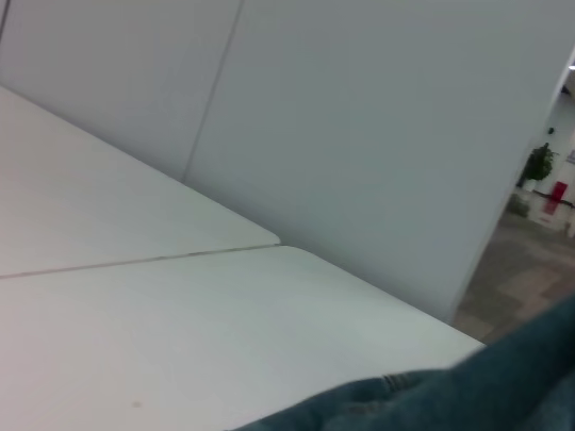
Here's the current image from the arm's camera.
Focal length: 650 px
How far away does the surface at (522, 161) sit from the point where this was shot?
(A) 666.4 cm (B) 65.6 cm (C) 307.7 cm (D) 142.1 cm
(B)
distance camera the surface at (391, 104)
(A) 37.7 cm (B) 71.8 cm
(B)
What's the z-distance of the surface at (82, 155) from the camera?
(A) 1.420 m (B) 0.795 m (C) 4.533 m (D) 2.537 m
(B)
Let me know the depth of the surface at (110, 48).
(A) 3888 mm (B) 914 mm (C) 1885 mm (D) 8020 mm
(B)
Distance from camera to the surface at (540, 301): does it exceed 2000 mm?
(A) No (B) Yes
(B)
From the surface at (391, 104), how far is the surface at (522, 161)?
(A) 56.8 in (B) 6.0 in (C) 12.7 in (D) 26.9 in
(B)
